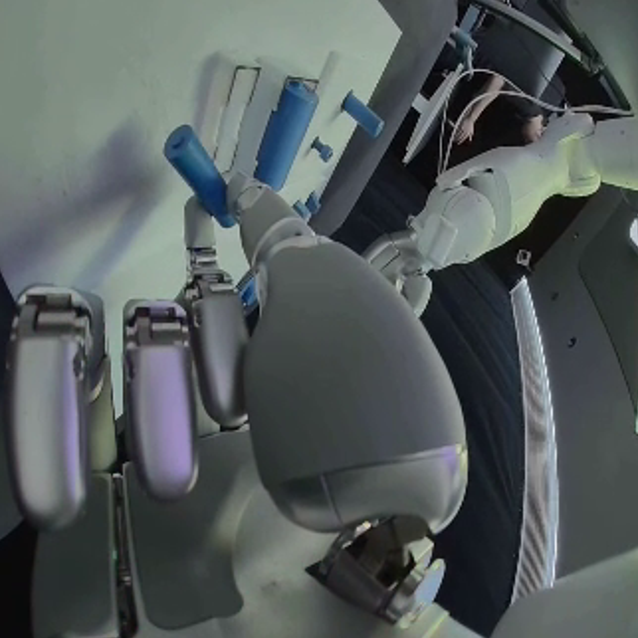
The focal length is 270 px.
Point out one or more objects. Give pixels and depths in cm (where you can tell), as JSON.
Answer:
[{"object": "short blue peg", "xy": [201, 167]}, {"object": "blue cylinder", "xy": [286, 127], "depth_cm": 14.4}, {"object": "board", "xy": [66, 18], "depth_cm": 3.4}]

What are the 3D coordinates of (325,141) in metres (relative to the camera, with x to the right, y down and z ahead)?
(0.013, -0.153, 0.269)

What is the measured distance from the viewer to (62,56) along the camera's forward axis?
4.1cm

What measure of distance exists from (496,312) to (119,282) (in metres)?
2.451

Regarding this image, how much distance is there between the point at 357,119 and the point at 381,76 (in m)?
0.128

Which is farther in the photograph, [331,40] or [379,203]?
[379,203]

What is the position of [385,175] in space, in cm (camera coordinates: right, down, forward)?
(54.5, -86.9, 196.1)

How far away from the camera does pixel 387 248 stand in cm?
40.2

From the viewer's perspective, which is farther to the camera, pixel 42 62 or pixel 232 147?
pixel 232 147

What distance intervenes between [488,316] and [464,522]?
131.4 cm

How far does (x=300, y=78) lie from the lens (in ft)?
0.447

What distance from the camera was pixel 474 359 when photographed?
1488 mm

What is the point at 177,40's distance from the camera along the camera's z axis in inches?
2.92

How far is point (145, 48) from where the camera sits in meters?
0.065

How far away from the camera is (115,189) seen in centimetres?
9.5

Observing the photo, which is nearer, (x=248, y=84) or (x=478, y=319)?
(x=248, y=84)

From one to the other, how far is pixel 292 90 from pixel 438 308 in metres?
1.508

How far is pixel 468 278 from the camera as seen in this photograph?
6.305ft
